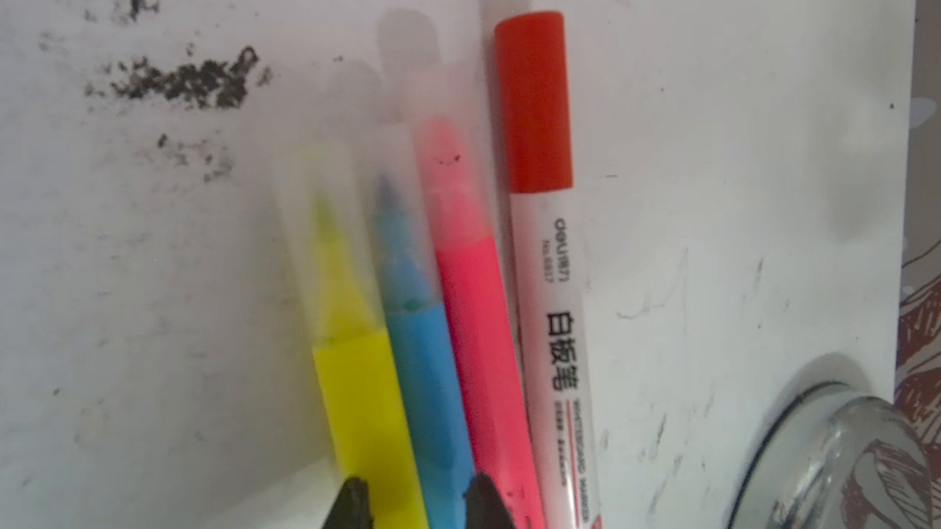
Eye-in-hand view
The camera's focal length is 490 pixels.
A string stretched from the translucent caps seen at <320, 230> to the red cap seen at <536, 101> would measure 6 centimetres.
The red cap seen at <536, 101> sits 11 centimetres from the camera.
